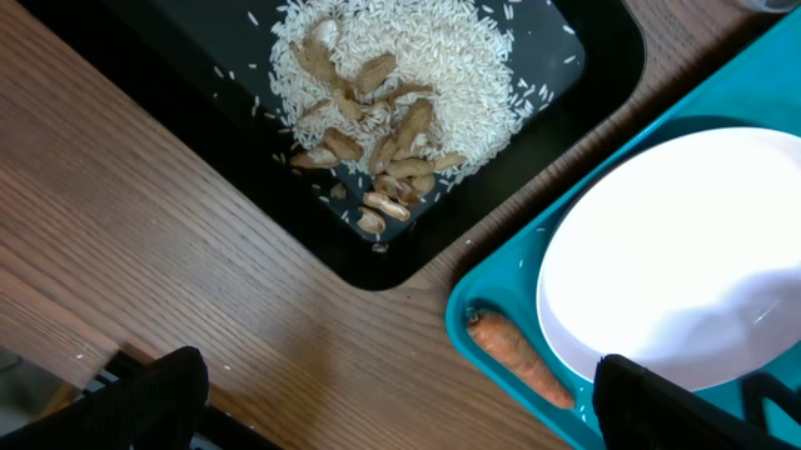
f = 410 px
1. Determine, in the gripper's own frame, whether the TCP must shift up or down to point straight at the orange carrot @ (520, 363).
Down.
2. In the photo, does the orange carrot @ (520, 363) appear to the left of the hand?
No.
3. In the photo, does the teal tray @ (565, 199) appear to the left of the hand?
No.
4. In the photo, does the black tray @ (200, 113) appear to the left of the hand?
Yes.
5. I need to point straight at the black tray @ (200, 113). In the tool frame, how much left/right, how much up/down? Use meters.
Left 0.108 m, up 0.031 m.
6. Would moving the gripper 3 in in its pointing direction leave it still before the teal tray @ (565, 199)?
Yes.
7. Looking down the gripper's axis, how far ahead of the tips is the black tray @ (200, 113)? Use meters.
0.151 m.
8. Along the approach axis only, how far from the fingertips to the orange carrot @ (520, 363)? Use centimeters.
13.1 cm.
